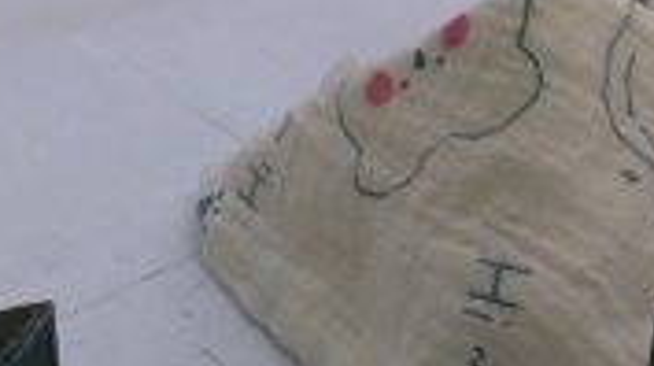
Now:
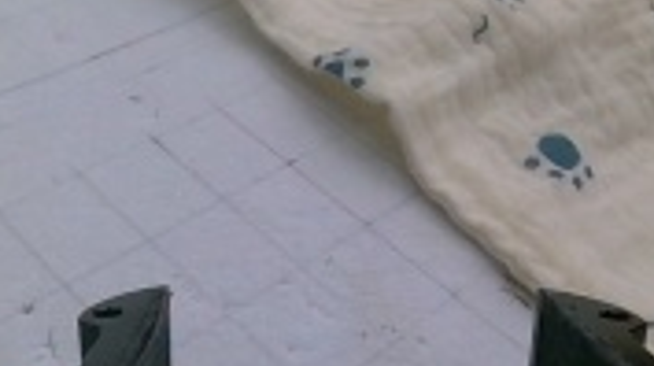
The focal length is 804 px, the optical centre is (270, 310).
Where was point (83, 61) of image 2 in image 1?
[140, 280]
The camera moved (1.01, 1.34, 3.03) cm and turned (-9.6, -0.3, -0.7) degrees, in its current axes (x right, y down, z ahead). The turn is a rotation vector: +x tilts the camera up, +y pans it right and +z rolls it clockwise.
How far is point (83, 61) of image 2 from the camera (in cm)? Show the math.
Match in image 1: (140, 280)
Lens distortion: small
Corrected for the turn = (140, 280) rotated by (9.6, 0.3, 0.7) degrees = (143, 141)
Parallax in y = 141 - 61 = 80 px
Pixels from centre = 141 - 310 = -169 px
Depth = (focal length × move down - pixels from centre × move ahead) / parallax = (804 × 1.34 - (-169) × 3.03) / 80 = (1077.36 - (-512.07)) / 80 = 1589.43 / 80 = 19.9 cm
